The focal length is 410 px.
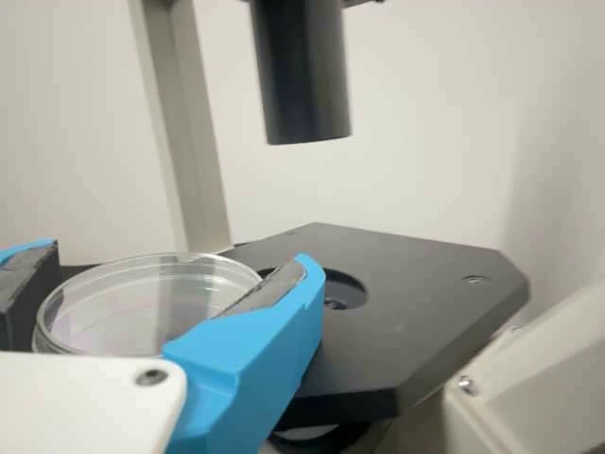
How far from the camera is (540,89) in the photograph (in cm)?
30.9

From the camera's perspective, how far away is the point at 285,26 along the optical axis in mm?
182

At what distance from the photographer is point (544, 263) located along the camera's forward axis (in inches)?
13.07

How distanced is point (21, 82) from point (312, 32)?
89.6 centimetres

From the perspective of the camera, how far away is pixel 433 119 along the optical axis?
37.5 cm

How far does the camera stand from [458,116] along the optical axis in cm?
35.9

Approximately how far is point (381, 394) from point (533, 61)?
0.938ft

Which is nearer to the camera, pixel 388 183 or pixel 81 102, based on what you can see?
pixel 388 183

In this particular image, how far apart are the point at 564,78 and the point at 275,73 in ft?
0.75

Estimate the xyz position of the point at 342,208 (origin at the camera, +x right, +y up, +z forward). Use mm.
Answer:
(52, 23, 486)

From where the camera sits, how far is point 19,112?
0.87 m

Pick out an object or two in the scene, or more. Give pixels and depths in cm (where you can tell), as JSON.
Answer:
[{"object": "dark condenser tube", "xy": [300, 67], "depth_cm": 18.6}, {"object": "petri dish", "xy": [143, 299]}, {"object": "stage", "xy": [416, 293], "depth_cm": 19.5}]

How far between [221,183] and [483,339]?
8.67 inches

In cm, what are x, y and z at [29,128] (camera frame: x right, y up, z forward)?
(-57.2, 21.3, 88.7)

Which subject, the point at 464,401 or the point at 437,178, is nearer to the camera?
the point at 464,401

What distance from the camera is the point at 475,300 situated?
181mm

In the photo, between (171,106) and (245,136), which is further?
(245,136)

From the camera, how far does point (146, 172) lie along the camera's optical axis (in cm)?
87.2
